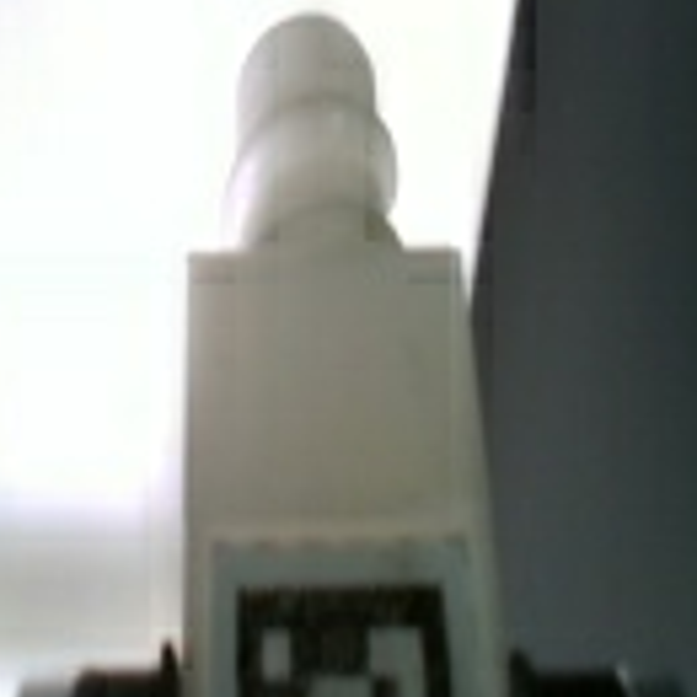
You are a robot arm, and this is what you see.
1. Compute the depth of point (597, 474) in camera coordinates. (in cm) No need to be exact.
Approximately 27 cm.
2. Give the depth of point (517, 179) relative to the camera. (in cm) No need to be exact.
Approximately 23 cm.
3. closer one? point (629, 538) / point (608, 158)
Point (608, 158).
4. distance camera point (8, 388)
(in cm) No need to be exact.
Approximately 22 cm.
5. Estimate the distance from the camera to point (554, 61). (in cm) No need to be exact.
Approximately 22 cm.
6. What depth does the camera see point (672, 158) at in cm? No need to be exact.
Approximately 24 cm.
